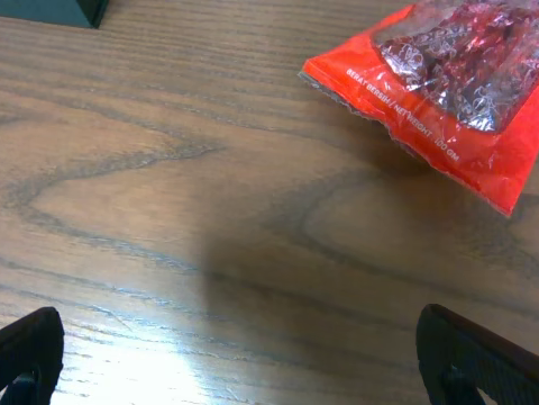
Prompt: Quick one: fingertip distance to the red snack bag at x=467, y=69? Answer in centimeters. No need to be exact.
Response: 15 cm

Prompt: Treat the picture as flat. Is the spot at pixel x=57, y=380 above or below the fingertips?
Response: below

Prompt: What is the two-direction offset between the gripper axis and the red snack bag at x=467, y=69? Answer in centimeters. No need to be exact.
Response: right 10 cm and up 6 cm

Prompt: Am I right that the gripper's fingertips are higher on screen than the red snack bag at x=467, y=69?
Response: no

